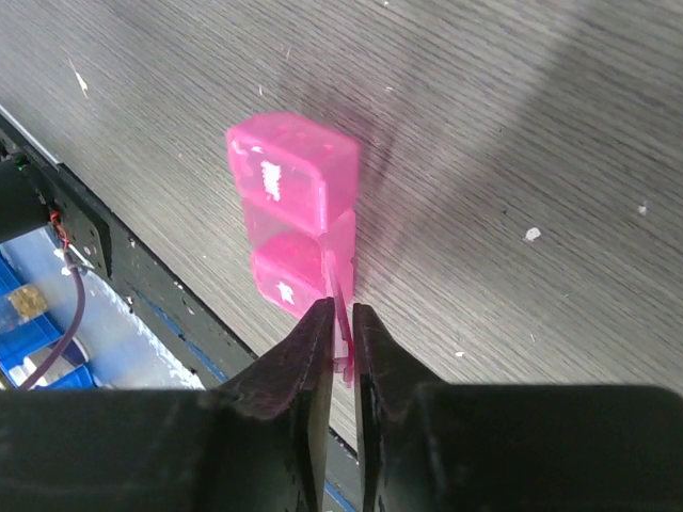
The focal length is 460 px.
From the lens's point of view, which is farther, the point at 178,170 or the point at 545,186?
the point at 178,170

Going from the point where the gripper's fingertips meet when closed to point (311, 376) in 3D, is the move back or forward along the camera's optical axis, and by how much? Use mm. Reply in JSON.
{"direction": "back", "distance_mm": 63}

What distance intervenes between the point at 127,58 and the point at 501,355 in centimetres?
22.4

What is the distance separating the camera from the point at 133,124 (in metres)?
0.26

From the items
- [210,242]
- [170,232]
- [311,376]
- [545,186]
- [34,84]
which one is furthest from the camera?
[34,84]

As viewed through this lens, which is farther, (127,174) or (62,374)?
(62,374)

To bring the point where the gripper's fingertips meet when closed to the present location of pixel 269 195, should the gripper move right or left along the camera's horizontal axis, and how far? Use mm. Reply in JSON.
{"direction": "left", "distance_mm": 23}

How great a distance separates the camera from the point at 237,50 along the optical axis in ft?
0.58

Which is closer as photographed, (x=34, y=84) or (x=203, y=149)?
(x=203, y=149)

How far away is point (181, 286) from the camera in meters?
0.33

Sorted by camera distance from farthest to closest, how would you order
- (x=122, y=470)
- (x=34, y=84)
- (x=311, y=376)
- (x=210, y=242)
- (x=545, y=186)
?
1. (x=34, y=84)
2. (x=210, y=242)
3. (x=545, y=186)
4. (x=311, y=376)
5. (x=122, y=470)

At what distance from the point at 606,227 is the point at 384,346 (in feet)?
0.22

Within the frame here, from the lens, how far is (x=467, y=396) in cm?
3.3

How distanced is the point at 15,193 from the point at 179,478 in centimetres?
43.7

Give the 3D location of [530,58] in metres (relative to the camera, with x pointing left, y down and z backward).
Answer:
(-0.046, -0.048, -0.111)

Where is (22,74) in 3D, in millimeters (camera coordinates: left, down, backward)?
(232, -132, -337)

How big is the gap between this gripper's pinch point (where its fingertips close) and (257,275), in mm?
52

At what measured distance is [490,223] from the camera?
14.0 centimetres

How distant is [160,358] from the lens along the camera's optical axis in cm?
43.5

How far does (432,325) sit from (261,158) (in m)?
0.09

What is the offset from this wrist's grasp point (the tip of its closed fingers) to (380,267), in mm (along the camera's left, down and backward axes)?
(-16, -13, -32)

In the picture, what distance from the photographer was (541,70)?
11.0 cm

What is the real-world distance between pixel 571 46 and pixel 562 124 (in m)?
0.02

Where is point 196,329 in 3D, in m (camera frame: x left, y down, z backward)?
(0.107, 0.054, -0.344)

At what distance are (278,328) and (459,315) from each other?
12.5 cm

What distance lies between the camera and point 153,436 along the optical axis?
3.2 centimetres

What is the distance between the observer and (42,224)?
40.5cm
